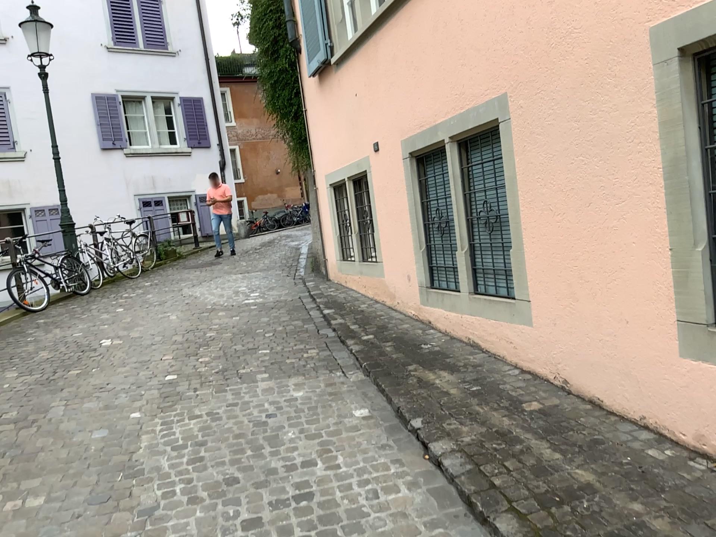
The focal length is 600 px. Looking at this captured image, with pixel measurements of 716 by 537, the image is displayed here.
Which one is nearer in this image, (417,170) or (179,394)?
(179,394)

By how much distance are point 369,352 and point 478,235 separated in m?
1.28

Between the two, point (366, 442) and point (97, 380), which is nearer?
point (366, 442)

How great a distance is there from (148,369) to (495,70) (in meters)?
3.48

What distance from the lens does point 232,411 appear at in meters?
3.83

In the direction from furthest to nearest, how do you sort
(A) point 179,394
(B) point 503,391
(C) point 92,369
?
(C) point 92,369
(A) point 179,394
(B) point 503,391

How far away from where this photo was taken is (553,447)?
110 inches

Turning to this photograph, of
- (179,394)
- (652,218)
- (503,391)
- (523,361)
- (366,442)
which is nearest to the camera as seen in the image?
(652,218)

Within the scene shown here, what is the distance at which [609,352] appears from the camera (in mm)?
2994

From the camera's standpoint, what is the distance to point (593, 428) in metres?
2.96

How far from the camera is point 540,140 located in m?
3.25

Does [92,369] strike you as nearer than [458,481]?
No

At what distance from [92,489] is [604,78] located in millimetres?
3154

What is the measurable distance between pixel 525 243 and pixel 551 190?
387mm

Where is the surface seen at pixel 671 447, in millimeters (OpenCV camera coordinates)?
(1436, 803, 2682)

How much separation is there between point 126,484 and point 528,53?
3.07 metres

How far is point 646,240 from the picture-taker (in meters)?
2.66

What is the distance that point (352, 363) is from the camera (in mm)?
4594

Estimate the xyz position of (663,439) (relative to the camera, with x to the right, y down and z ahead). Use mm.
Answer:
(1449, 793, 2779)

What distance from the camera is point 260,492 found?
279cm

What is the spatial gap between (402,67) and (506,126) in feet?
4.90

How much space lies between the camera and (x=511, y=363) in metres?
3.94

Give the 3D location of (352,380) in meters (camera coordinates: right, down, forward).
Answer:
(0.00, 0.79, 4.25)
